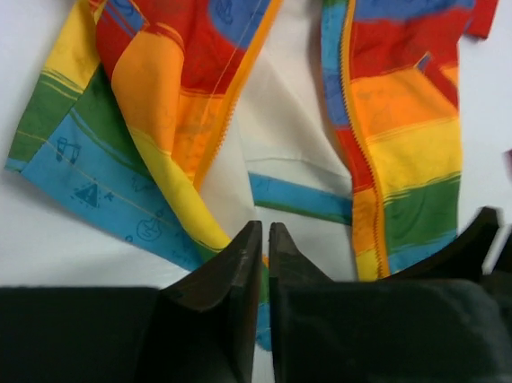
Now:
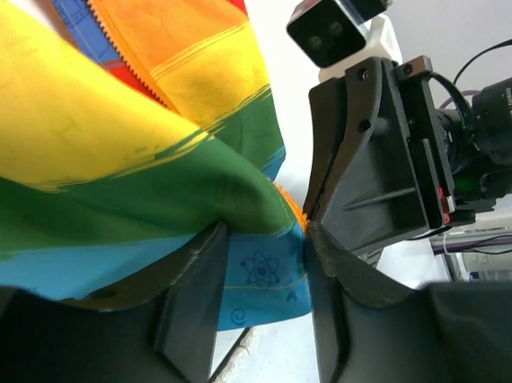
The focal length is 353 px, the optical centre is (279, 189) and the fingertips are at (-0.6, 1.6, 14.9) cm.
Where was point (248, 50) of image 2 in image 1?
[449, 140]
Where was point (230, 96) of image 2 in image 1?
[422, 172]
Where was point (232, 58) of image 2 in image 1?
[434, 143]
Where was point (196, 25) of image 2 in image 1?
[412, 112]
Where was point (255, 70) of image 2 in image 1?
[451, 157]
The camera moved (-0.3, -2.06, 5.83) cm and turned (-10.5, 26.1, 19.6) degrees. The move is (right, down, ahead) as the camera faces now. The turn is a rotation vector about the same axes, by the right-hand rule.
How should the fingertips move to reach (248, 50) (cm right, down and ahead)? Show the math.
Same point in image 1: (449, 140)
Lens distortion: small
Corrected for the turn = (449, 140) rotated by (10.5, -26.1, -19.6) degrees = (248, 53)
Disparity in y = 53 − 50 = 3 px, too small to triangulate
Estimated depth ≈ 30.0 cm
Right of the camera = (x − centre x) × depth ÷ focal length = (248 − 279) × 30.0 ÷ 353 = -2.6 cm
Down from the camera = (y − centre y) × depth ÷ focal length = (50 − 189) × 30.0 ÷ 353 = -11.8 cm
From the fingertips = (right, down, depth) − fingertips = (-2.6, -11.8, 30.0) − (-0.6, 1.6, 14.9) = (-2.0, -13.4, 15.1) cm
Between the fingers? no
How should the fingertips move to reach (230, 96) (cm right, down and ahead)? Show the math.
Same point in image 1: (422, 172)
Lens distortion: small
Corrected for the turn = (422, 172) rotated by (10.5, -26.1, -19.6) degrees = (234, 90)
Disparity in y = 90 − 96 = -6 px, too small to triangulate
Estimated depth ≈ 28.3 cm
Right of the camera = (x − centre x) × depth ÷ focal length = (230 − 279) × 28.3 ÷ 353 = -3.9 cm
Down from the camera = (y − centre y) × depth ÷ focal length = (96 − 189) × 28.3 ÷ 353 = -7.5 cm
From the fingertips = (right, down, depth) − fingertips = (-3.9, -7.5, 28.3) − (-0.6, 1.6, 14.9) = (-3.3, -9.1, 13.4) cm
Between the fingers? no
